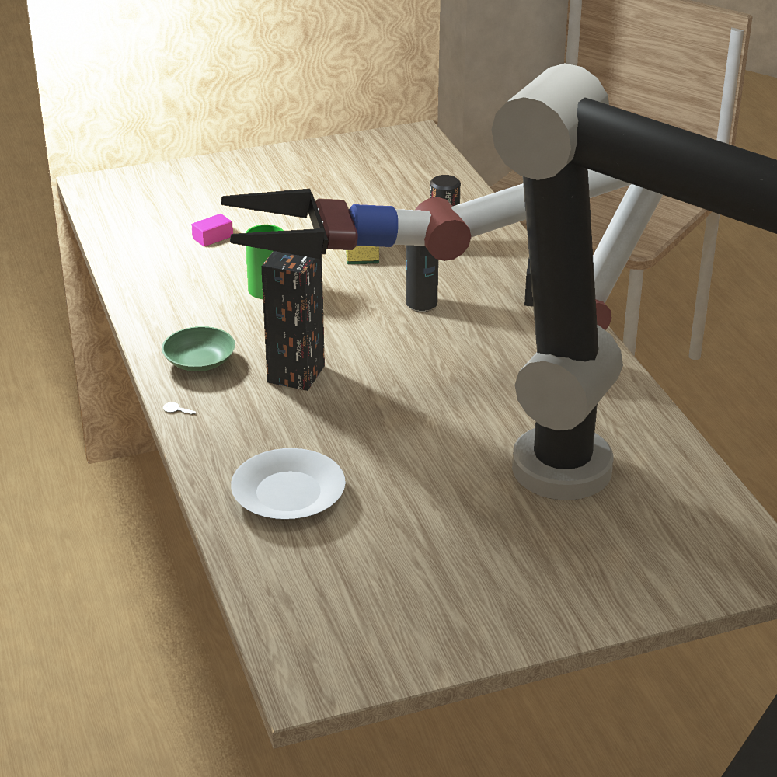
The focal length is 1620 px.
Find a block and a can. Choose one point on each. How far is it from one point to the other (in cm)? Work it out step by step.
Block: at (212, 229), depth ≈ 286.6 cm
Can: at (421, 279), depth ≈ 265.6 cm
Difference in the image plane ≈ 38.0 cm
Depth difference = 286.6 − 265.6 = 21.0 cm
Distance = √(difference in the image plane² + depth difference²) = √(38.0² + 21.0²) = 43.4 cm
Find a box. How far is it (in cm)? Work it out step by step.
Location: (293, 319)
Edge pixels: (264, 321), (323, 320)
Apparent span = √((323 − 264)² + (321 − 320)²) = 59 px
Actual span ≈ 9.4 cm
Distance from the camera = focal length × actual span / apparent span = 1620 × 9.4 / 59 = 258.1 cm
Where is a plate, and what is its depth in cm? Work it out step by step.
Location: (287, 483)
Edge pixels: (231, 483), (344, 483)
Apparent span = 344 − 231 = 113 px
Actual span ≈ 16.1 cm
Distance from the camera = focal length × actual span / apparent span = 1620 × 16.1 / 113 = 230.8 cm
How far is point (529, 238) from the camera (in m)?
2.125
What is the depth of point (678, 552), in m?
2.196
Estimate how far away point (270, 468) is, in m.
2.333
